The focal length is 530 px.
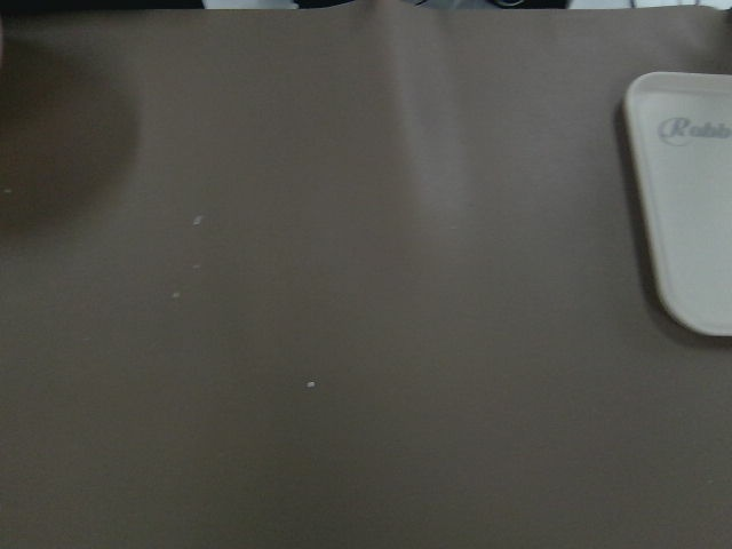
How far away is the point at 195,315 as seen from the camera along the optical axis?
1.255ft

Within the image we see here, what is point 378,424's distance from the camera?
35.5 cm

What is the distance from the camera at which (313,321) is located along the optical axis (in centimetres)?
38.0

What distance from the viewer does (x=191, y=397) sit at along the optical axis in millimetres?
366

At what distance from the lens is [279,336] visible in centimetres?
37.7

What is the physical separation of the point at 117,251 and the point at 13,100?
0.512 feet

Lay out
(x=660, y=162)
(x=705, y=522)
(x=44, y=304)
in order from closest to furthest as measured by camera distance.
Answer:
(x=705, y=522)
(x=44, y=304)
(x=660, y=162)

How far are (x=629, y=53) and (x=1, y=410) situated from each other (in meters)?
0.568

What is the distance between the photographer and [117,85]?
42.8 centimetres

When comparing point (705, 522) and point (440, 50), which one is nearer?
point (705, 522)

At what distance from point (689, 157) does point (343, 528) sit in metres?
0.394

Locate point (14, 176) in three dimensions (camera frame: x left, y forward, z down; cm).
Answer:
(27.3, 41.1, -7.8)

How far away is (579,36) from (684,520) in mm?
390

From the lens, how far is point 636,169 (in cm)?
43.3

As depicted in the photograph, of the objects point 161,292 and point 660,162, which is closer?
point 161,292

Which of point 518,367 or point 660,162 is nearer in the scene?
point 518,367

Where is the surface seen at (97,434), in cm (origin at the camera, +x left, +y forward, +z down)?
(18.2, 36.0, 10.6)

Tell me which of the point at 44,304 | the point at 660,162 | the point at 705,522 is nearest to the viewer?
the point at 705,522

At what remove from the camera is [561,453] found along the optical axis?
0.352 meters

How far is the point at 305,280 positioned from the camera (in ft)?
1.280

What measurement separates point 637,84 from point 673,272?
17.4cm

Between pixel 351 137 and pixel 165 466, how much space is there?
0.278 metres

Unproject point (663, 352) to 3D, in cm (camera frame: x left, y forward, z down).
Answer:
(-21.2, 37.8, 5.4)
